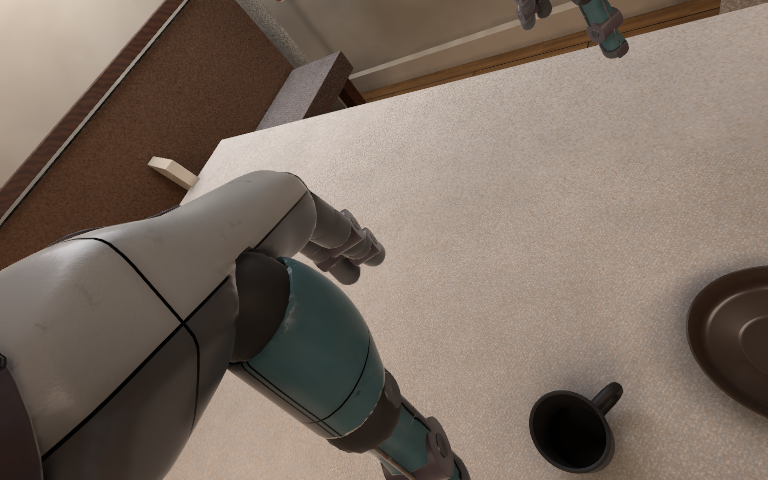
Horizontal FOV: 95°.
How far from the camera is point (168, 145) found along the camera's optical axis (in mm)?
1747

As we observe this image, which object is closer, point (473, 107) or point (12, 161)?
point (473, 107)

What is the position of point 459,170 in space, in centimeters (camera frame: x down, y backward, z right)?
(-14.4, -73.6, 15.6)

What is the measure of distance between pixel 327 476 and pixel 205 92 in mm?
1934

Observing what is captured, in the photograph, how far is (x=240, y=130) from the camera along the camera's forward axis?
6.646 feet

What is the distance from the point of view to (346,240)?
201 millimetres

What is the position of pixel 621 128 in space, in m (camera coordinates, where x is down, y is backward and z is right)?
(-0.183, -0.584, 0.390)

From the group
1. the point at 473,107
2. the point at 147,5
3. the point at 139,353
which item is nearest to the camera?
the point at 139,353

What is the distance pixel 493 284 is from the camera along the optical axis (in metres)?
0.571

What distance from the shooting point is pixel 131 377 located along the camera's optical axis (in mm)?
61

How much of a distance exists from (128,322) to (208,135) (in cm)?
210.9

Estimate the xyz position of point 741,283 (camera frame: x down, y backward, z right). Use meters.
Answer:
(0.048, -0.389, 0.391)

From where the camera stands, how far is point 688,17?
1550mm

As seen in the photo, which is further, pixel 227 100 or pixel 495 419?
pixel 227 100

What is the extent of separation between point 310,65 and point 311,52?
61.1 cm

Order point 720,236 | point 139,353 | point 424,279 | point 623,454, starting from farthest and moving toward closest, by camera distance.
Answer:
point 424,279 > point 720,236 > point 623,454 > point 139,353

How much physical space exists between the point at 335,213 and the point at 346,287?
57.6 cm

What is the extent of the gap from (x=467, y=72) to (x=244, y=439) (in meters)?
2.247

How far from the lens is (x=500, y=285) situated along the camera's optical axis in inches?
22.19

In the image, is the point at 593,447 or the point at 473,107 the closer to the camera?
the point at 593,447

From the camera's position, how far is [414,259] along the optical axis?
26.96 inches

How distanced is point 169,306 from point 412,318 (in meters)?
0.572

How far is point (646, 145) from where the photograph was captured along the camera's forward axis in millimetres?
547
